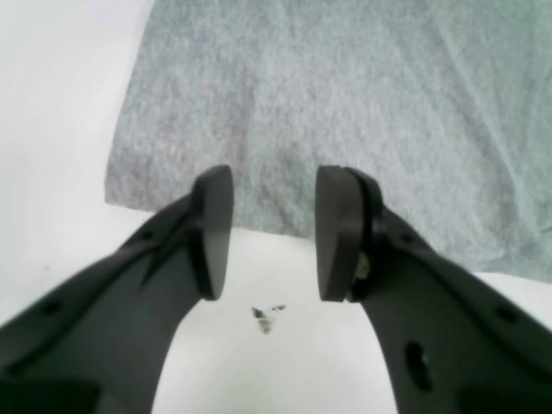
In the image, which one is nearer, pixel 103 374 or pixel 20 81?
pixel 103 374

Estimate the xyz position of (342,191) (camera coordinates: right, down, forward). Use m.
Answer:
(0.019, -0.004, 0.088)

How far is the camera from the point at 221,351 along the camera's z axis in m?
0.154

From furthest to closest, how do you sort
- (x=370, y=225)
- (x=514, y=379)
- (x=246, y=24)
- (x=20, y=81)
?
(x=246, y=24) > (x=20, y=81) > (x=370, y=225) > (x=514, y=379)

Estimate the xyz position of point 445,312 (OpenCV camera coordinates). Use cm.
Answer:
(3.5, 2.2, 6.3)

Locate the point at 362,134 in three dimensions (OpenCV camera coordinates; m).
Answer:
(0.058, -0.048, 0.209)

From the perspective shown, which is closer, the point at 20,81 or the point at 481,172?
the point at 20,81

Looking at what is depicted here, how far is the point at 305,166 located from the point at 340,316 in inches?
3.53

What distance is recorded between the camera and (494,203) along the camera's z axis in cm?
22.5

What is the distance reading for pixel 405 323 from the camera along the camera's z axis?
76 mm

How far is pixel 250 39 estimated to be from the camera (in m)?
0.203

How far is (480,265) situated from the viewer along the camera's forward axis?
20.8 centimetres

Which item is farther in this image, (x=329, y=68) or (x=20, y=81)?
(x=329, y=68)

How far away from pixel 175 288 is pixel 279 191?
0.106m

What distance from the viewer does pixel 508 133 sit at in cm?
24.9

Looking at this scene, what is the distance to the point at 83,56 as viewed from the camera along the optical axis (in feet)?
0.566

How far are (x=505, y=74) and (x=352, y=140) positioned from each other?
0.173 m

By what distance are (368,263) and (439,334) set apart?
0.026m

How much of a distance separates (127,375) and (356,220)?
0.065 meters

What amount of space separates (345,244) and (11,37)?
204 mm

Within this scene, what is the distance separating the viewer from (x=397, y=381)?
0.260ft

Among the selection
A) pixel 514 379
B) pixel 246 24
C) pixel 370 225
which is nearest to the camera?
pixel 514 379

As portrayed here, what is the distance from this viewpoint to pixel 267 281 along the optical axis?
169mm
